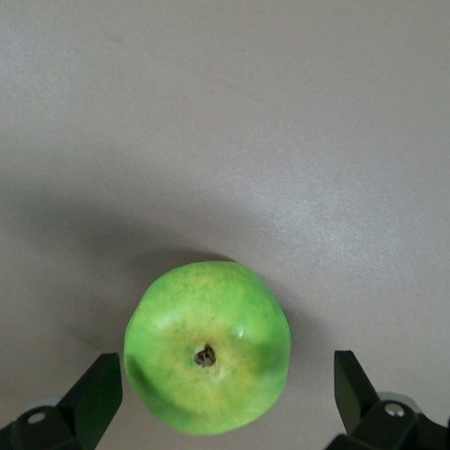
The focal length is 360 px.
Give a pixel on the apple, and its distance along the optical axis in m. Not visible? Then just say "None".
207,349, 0.14 metres
